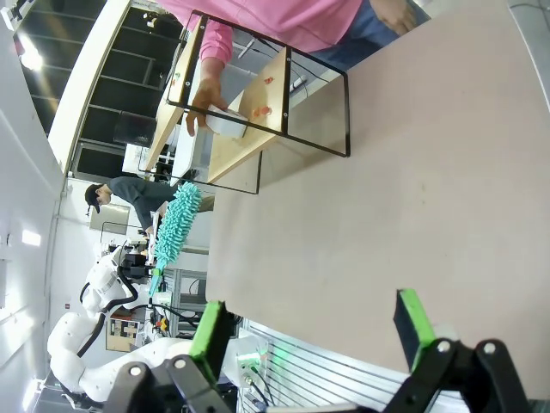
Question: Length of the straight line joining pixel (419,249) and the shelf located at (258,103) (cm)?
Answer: Approx. 42.1 centimetres.

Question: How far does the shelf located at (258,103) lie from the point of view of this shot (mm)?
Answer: Approx. 619 millimetres.

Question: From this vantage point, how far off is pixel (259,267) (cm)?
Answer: Approx. 92.2 centimetres.

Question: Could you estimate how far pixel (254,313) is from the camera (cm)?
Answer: Approx. 89.8 centimetres.

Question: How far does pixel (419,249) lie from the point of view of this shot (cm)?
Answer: Approx. 42.8 centimetres.

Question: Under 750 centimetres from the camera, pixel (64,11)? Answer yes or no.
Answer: Yes.

